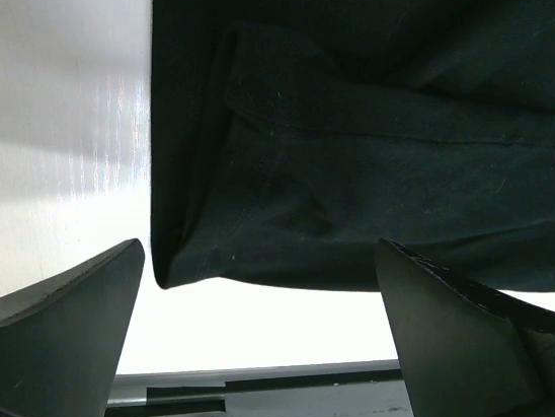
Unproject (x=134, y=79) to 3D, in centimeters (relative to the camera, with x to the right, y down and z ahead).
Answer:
(-5.3, -4.8, 14.4)

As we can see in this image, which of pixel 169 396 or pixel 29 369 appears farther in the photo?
pixel 169 396

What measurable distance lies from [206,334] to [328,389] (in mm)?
153

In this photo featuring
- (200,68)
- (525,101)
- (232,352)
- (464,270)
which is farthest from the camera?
(232,352)

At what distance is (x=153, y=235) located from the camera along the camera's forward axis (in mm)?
193

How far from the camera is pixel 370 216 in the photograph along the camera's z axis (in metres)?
0.172

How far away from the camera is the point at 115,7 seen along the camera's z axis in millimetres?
127

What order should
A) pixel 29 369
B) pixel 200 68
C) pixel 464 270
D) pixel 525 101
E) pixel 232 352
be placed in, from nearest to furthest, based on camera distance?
pixel 29 369 < pixel 200 68 < pixel 525 101 < pixel 464 270 < pixel 232 352

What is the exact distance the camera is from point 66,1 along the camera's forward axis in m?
0.123

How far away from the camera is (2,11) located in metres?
0.121

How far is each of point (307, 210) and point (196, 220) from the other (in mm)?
47

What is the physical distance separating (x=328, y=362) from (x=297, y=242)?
17.5cm

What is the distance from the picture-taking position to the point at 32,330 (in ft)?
0.257

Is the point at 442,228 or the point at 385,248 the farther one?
the point at 442,228

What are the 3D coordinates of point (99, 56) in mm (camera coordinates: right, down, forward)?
(-63, -54, 136)

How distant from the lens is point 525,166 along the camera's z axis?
0.605 ft

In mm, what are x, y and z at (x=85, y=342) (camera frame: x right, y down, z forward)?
(-50, 35, 101)

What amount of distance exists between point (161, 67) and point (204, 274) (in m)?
0.099

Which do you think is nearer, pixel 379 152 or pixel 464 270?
pixel 379 152

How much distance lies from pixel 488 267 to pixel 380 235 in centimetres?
9.2

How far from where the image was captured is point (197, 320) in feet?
0.826

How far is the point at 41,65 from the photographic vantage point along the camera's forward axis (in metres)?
0.134

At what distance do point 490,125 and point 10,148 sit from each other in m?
0.191
